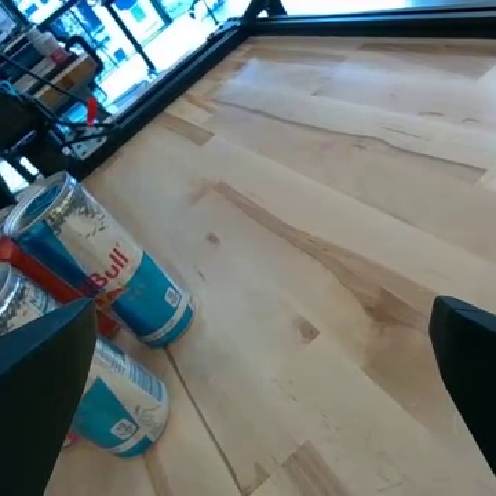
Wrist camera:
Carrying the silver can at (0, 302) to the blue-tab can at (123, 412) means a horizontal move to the right in the frame.
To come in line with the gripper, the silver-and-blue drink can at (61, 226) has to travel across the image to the right.
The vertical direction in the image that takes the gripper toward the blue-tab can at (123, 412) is down.
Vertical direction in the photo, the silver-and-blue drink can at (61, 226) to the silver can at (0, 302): down.
